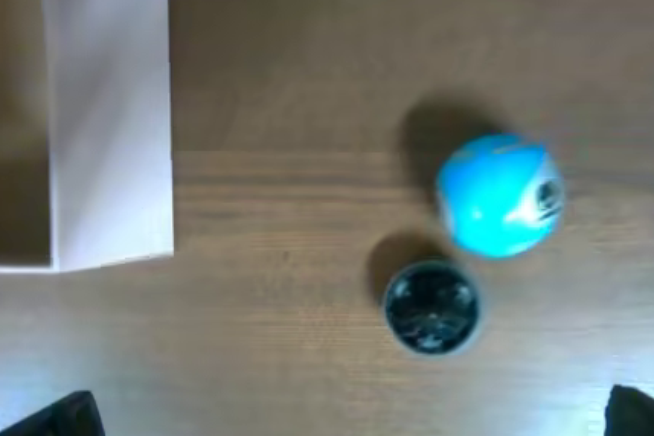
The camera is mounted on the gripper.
- I want to know how far the dark ball located at (432,307) is from the camera. Answer in centimeters.
- 25.9cm.
- I'd like to know the width of the dark ball located at (432,307). Answer in centimeters.
- 5.0cm.
- Find the distance between the blue ball located at (500,194) and the camera. Answer in centimeters.
- 22.3cm.
